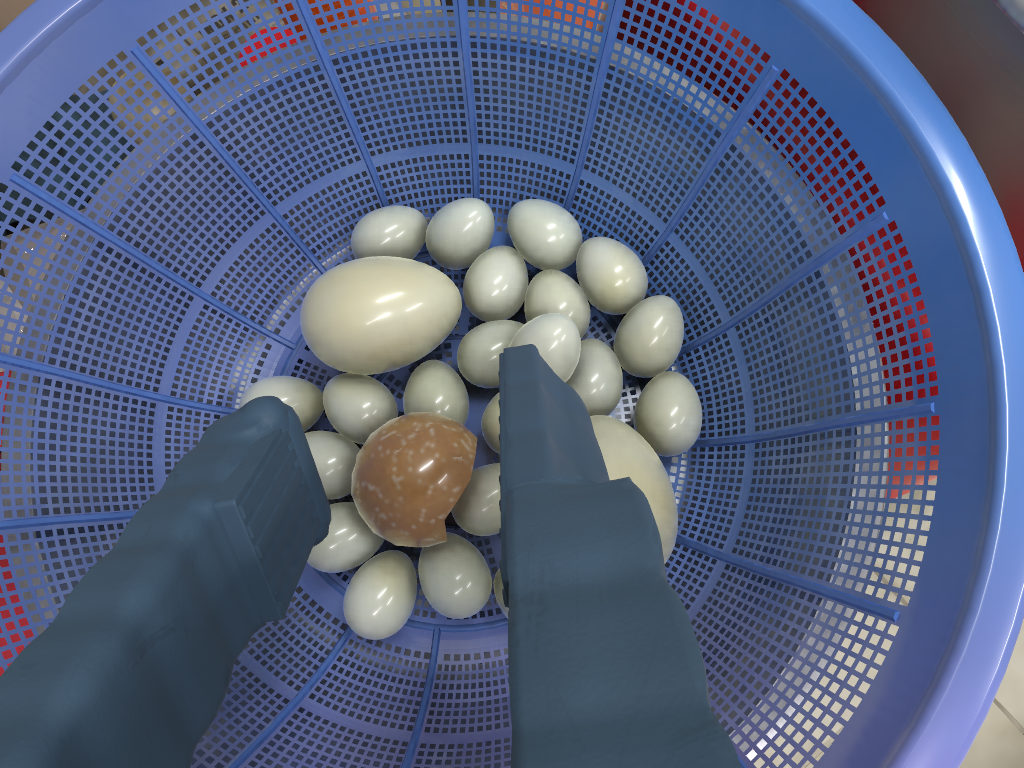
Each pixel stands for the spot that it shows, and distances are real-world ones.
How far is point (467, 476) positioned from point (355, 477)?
3.7 cm

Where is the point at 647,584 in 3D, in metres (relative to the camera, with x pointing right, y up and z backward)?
(0.017, -0.026, -0.095)

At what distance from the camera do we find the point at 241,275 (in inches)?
11.08

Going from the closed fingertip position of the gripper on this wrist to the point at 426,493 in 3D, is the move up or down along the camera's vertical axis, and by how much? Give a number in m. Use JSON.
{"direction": "down", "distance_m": 0.026}

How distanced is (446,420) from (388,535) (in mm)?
41

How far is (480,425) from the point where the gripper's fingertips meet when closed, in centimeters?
8.0

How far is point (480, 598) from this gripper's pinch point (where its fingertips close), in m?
0.08

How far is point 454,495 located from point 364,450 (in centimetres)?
3.4

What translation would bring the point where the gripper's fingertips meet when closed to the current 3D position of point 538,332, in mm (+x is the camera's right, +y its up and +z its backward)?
(9, 24, -42)

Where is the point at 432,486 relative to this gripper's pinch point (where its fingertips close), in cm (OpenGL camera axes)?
(-2.4, -2.4, -3.4)

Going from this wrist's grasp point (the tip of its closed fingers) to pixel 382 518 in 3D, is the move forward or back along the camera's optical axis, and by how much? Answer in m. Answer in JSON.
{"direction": "forward", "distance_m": 0.038}

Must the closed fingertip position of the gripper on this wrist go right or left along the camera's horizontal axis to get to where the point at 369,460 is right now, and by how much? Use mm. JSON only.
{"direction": "left", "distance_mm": 44}

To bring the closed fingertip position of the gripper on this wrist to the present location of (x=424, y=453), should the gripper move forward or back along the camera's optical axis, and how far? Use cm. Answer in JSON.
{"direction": "forward", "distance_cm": 3.6}

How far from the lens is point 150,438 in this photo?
262 millimetres

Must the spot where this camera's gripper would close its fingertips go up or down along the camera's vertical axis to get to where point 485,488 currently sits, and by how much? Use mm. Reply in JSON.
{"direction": "down", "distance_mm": 27}

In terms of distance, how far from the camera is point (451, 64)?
0.798 ft

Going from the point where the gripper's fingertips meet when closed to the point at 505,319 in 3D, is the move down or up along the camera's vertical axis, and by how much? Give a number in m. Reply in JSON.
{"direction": "up", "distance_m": 0.031}

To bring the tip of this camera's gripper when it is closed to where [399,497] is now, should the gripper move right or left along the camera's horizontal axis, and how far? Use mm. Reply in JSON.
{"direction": "left", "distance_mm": 34}

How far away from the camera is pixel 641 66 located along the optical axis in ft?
0.77

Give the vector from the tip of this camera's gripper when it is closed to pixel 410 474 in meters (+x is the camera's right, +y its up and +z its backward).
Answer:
(-0.030, -0.020, -0.034)
